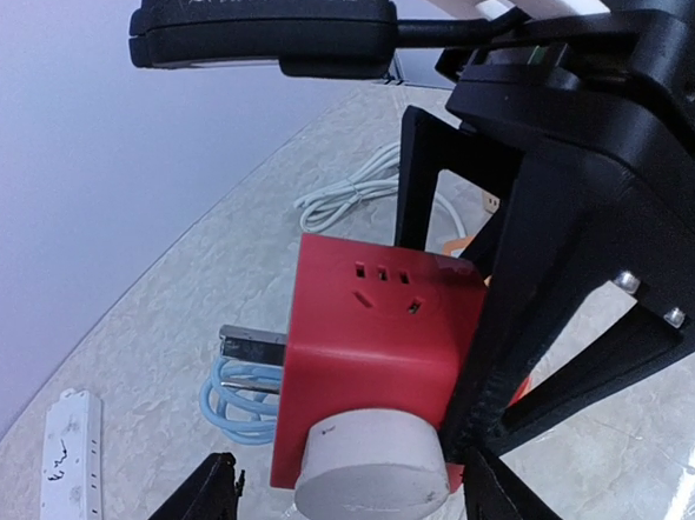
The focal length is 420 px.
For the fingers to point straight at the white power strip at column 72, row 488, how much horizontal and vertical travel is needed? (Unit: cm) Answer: 28.3 centimeters left and 26.3 centimeters down
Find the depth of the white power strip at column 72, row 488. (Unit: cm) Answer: 32.4 centimeters
